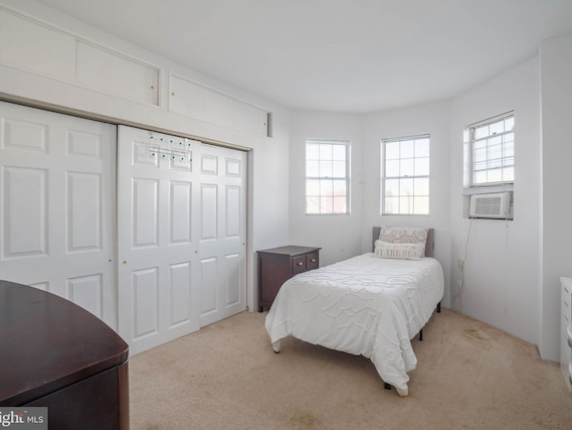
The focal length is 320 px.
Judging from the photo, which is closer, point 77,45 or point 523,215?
point 77,45

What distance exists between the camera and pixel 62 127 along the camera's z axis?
246 cm

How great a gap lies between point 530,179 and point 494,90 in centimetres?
111

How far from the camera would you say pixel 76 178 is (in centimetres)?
254

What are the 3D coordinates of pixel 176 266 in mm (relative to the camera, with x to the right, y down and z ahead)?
(-1077, 506, 3212)

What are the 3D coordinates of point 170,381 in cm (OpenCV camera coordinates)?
(-85, 123, 241)

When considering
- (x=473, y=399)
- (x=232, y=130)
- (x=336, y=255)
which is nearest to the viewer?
(x=473, y=399)

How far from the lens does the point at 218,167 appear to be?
367 centimetres

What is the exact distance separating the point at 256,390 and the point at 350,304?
35.5 inches

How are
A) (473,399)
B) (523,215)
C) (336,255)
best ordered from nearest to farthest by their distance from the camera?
(473,399) → (523,215) → (336,255)

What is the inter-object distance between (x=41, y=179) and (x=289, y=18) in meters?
2.14

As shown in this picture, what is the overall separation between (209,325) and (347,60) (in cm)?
308

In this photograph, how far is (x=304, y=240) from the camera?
15.1 feet

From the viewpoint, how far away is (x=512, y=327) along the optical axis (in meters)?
3.15

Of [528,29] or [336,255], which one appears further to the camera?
[336,255]

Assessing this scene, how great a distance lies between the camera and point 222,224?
372cm

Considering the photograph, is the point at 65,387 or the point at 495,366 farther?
the point at 495,366

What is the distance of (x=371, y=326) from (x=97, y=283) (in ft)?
7.21

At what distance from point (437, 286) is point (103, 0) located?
12.7 feet

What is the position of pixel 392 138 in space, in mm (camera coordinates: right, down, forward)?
(1548, -1107, 4573)

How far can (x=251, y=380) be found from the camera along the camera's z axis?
239cm

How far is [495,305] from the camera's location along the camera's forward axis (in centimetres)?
338

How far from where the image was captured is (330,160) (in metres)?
4.76
